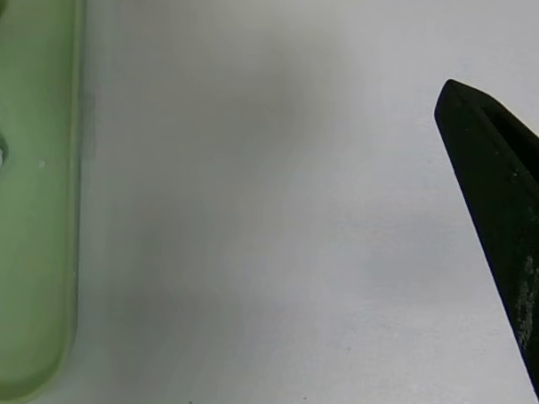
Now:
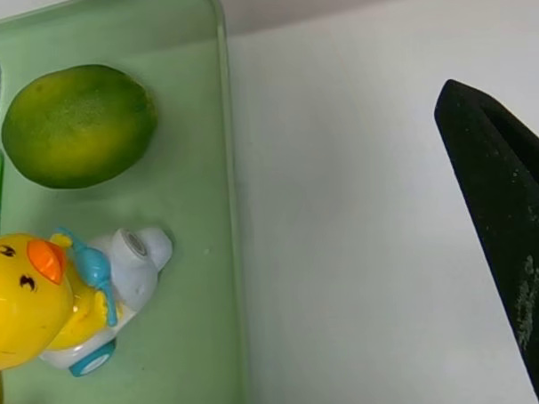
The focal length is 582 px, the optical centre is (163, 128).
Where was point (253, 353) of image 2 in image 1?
[82, 276]
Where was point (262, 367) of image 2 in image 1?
[90, 291]
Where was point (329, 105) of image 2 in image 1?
[194, 14]
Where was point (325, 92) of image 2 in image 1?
out of view
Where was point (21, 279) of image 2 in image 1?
out of view
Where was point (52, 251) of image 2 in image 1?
out of view
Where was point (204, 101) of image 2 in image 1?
out of view
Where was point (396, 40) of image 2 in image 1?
out of view
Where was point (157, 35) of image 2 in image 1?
out of view
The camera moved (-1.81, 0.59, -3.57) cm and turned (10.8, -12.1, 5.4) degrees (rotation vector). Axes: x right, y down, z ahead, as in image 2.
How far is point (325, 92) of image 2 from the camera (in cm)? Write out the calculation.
Same point in image 1: out of view, so can't triangulate
Depth by eye ≈ 30.9 cm
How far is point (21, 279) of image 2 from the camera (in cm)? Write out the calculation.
Same point in image 1: out of view, so can't triangulate
Depth by eye ≈ 22.8 cm
